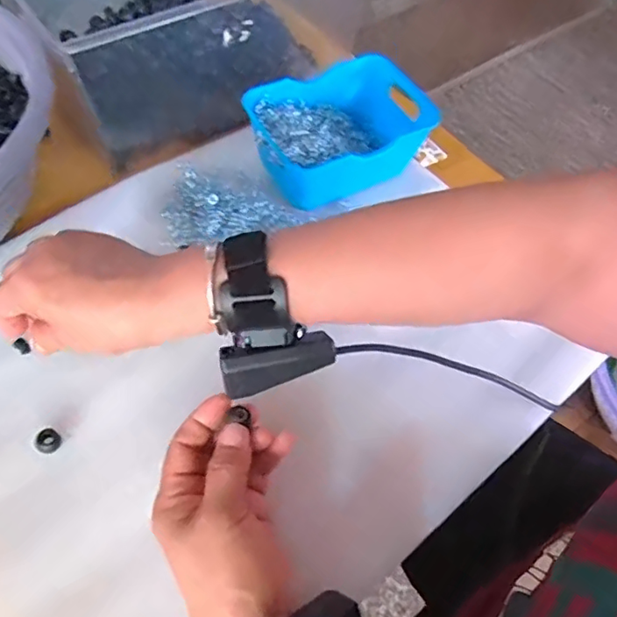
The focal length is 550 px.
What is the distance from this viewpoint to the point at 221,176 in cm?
50.0

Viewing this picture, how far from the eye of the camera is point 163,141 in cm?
52.2

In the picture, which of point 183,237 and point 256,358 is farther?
point 183,237

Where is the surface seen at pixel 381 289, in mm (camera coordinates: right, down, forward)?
(40, -10, 300)

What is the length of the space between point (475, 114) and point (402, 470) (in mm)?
1201

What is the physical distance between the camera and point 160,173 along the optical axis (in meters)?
0.49

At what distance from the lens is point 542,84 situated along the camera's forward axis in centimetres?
147.0

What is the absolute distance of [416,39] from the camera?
69.42 inches

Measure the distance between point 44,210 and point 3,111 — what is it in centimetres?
15.8

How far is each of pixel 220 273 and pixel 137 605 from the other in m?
0.20

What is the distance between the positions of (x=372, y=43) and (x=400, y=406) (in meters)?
1.66

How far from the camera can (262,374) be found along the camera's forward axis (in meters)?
0.33

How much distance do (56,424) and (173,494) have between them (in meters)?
0.11

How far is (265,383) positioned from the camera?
0.33 metres

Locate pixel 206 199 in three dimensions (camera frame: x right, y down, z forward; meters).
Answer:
(-0.087, -0.093, 0.471)

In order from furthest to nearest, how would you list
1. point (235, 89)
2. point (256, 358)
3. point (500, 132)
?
point (500, 132) → point (235, 89) → point (256, 358)

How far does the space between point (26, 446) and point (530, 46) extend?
1.70 metres

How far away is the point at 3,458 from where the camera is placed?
34.7 cm

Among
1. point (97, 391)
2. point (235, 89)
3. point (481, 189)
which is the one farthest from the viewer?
point (235, 89)

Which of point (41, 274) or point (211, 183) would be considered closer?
point (41, 274)

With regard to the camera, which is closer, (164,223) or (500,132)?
(164,223)

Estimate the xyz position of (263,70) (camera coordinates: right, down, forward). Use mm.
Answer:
(-47, -245, 569)

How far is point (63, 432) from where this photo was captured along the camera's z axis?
1.204 ft
